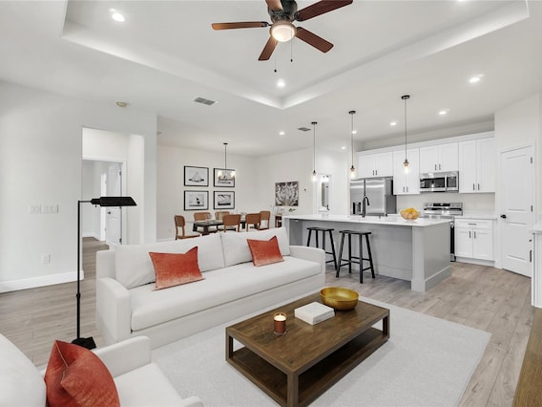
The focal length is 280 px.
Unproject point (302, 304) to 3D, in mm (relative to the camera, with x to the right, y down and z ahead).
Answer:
(277, 860, 2399)

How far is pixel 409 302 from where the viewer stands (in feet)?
10.9

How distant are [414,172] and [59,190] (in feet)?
22.2

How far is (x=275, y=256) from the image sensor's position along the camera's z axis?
142 inches

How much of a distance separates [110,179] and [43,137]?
11.7 ft

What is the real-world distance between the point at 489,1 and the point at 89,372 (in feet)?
12.6

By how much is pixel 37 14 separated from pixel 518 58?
491cm

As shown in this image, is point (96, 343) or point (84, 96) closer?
point (96, 343)

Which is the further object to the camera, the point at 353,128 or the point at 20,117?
the point at 353,128

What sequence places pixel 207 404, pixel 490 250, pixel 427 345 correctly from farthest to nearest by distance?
1. pixel 490 250
2. pixel 427 345
3. pixel 207 404

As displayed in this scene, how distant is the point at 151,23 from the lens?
2.91 metres

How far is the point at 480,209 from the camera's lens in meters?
5.67

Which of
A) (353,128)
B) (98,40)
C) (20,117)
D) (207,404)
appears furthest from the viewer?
(353,128)

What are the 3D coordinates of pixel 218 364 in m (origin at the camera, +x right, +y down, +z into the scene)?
(-0.39, 1.20, 2.13)

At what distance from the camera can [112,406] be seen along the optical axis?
100 centimetres

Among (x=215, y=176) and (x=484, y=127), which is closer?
(x=484, y=127)

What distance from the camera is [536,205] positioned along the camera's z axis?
159 inches

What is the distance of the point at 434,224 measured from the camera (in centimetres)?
404

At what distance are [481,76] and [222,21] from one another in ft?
10.8

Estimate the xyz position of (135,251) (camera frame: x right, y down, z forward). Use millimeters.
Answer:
(-1286, 462, 2756)

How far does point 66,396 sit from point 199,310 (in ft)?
5.40

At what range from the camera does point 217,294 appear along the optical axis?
265 centimetres

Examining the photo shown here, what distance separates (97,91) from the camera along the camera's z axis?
13.7ft
